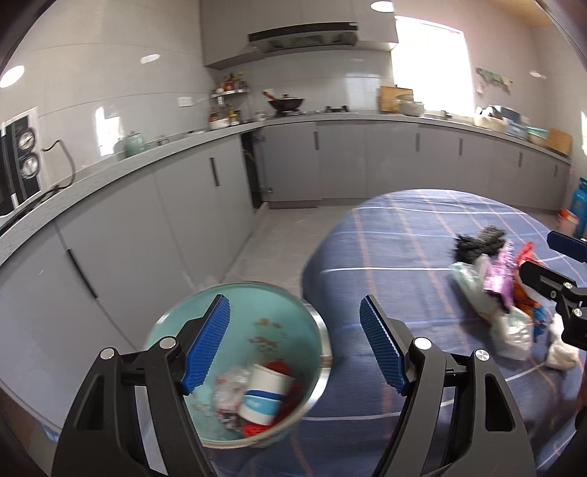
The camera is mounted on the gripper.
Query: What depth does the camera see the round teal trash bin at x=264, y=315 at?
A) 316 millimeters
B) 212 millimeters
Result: A)
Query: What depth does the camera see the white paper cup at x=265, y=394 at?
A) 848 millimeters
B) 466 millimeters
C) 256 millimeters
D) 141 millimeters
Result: C)
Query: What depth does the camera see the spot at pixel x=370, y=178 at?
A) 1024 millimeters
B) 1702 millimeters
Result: B)
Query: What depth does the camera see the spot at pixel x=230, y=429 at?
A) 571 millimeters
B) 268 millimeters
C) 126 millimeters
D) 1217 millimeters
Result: B)
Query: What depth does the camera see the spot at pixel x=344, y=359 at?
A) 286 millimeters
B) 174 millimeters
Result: B)
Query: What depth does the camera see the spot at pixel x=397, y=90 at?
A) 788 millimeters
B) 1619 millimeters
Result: B)
